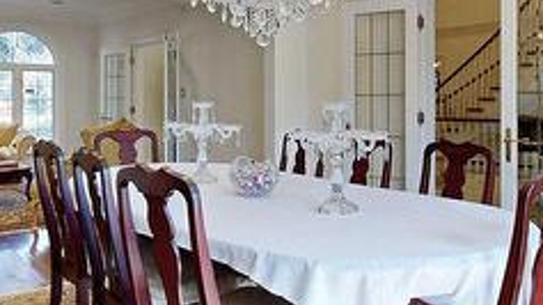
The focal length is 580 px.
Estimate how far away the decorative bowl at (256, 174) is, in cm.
257.8
